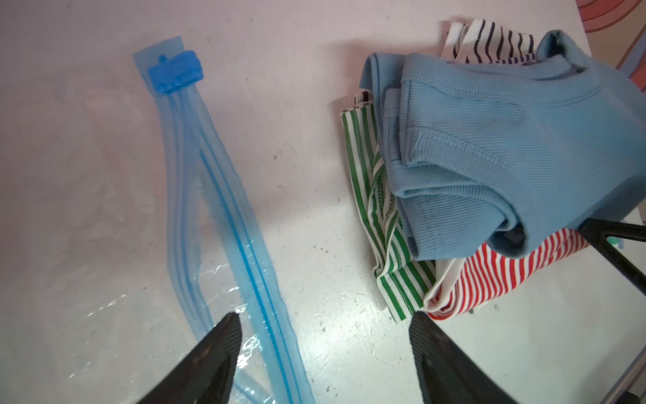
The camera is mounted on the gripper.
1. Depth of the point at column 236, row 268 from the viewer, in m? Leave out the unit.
0.170
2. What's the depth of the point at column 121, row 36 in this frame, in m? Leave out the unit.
0.158
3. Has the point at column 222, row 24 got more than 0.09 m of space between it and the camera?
yes
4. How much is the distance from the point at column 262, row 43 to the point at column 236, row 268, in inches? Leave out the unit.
6.7
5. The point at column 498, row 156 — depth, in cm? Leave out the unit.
14.0
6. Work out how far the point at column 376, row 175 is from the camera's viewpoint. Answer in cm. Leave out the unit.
18.3
